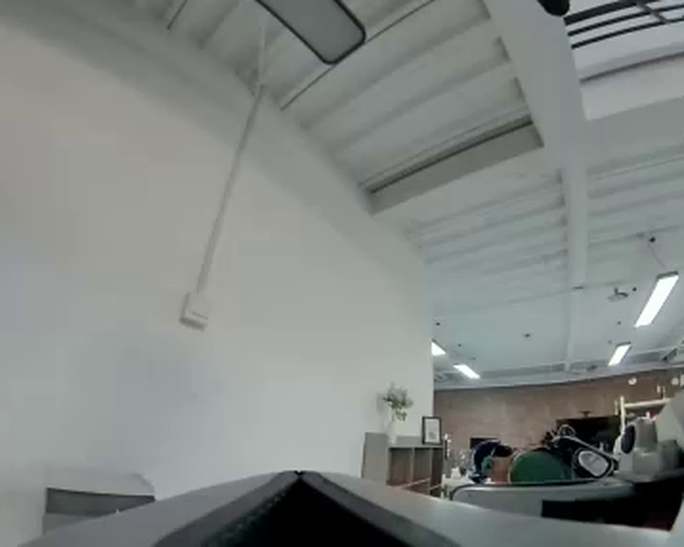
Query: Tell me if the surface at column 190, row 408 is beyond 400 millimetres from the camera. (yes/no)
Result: Yes
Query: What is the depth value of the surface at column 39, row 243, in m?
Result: Approximately 0.509 metres.
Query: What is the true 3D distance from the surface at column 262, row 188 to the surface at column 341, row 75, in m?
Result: Looks like 0.757 metres.
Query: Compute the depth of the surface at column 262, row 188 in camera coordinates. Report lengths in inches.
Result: The surface at column 262, row 188 sits about 48.5 inches away.
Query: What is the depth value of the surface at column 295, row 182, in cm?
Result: About 143.0 centimetres from the camera.
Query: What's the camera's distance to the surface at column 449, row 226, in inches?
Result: It's 92.8 inches away.
